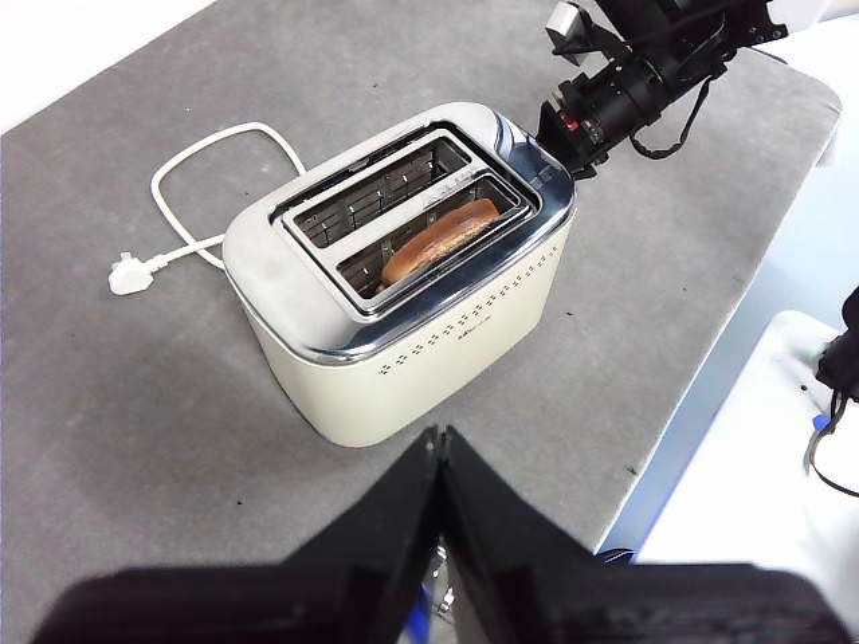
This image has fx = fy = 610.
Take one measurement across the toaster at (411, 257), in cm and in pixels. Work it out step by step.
True size ≈ 21.2 cm
Edge pixels: (346, 151), (481, 371)
Size in the image = √((481 − 346)² + (371 − 151)²) = 258 px
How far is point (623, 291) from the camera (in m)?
0.620
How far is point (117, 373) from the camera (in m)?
0.553
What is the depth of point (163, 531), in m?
0.485
